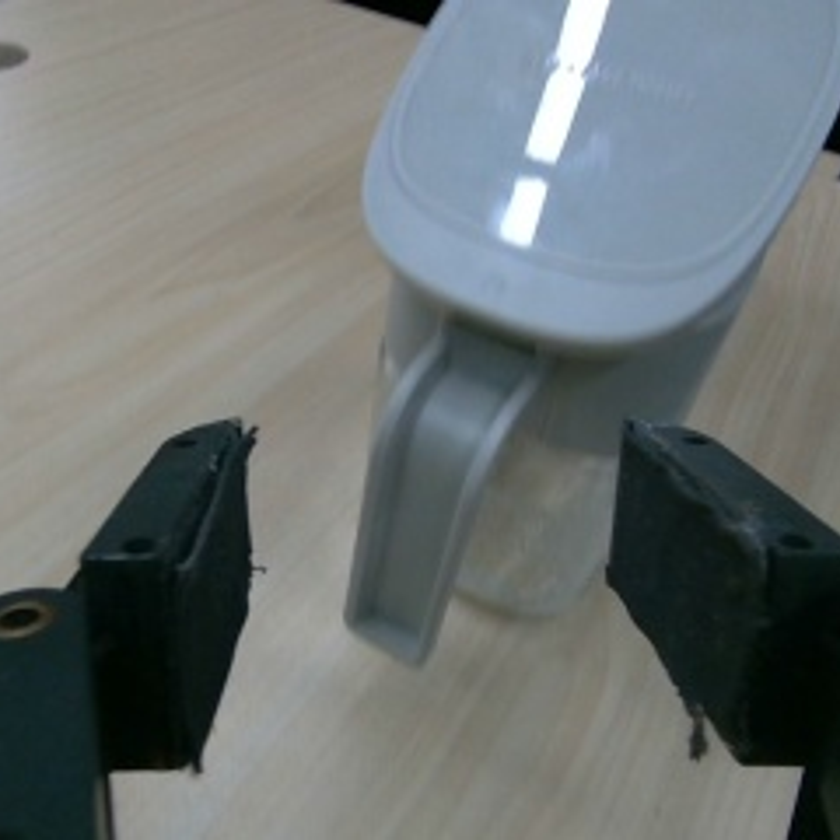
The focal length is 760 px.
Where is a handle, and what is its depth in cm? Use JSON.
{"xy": [470, 383], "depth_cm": 14.8}
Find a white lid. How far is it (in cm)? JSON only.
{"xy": [603, 131], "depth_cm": 14.5}
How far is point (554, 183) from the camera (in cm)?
14.3
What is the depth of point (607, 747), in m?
0.19
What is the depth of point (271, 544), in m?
0.22
